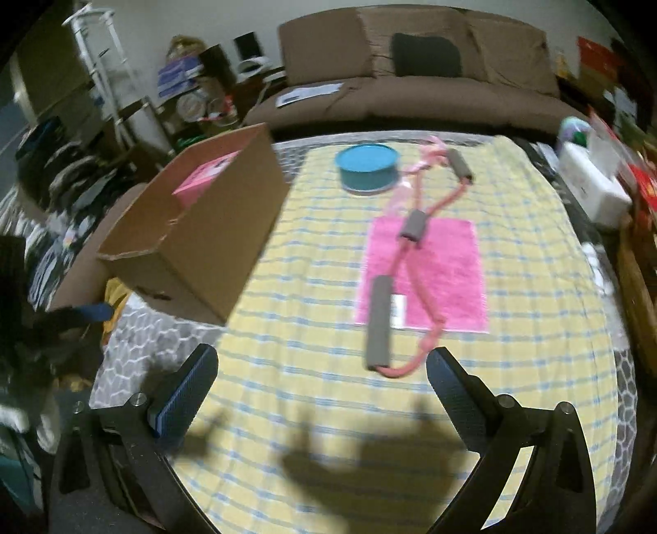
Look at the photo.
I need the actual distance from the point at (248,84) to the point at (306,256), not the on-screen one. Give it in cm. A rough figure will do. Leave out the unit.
123
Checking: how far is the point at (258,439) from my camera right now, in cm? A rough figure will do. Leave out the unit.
21
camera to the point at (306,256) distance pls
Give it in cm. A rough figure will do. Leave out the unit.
35
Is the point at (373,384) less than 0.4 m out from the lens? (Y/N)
Y.
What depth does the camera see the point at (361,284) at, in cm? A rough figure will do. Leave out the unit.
30
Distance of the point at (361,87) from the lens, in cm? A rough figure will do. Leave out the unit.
96
